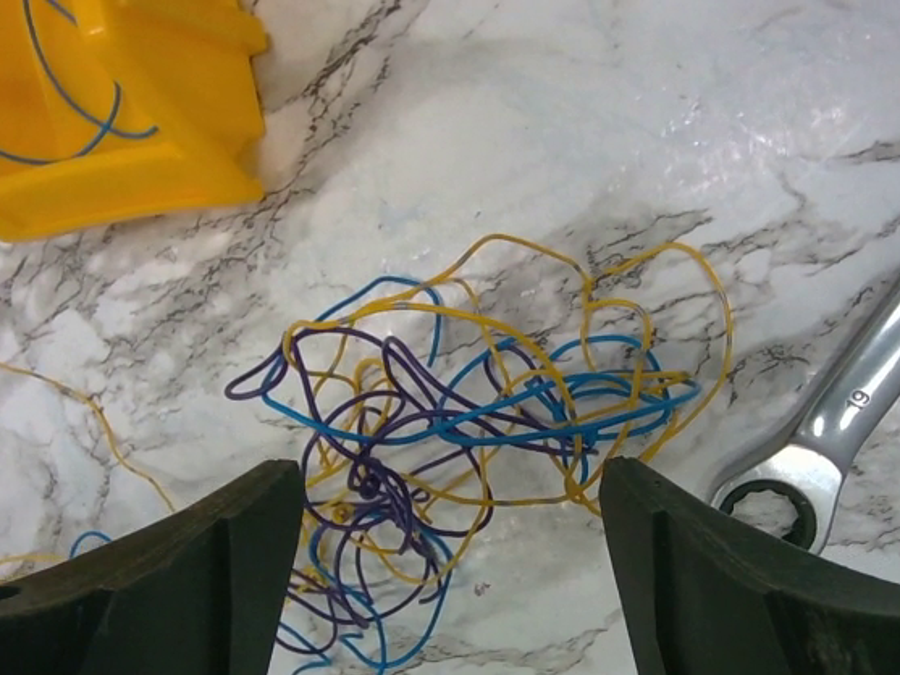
quick check: the yellow bin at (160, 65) left or right of the tool tip
left

What is the lateral distance, with direction, from the gripper tips to the small silver wrench? Use mm. Just the number. Positive means left.
-105

How much further along its pointing direction must the tool tip go to reach the level of the yellow bin? Use mm. Just the number.
103

How far ahead, along the approach direction, is the small silver wrench from the gripper fingers? Use mm. Just the number.
24

